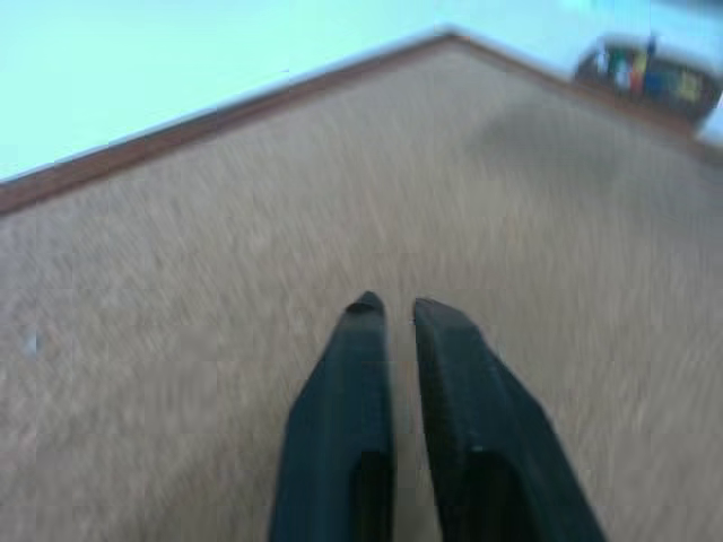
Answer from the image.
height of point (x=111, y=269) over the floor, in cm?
Its height is 0.0 cm.

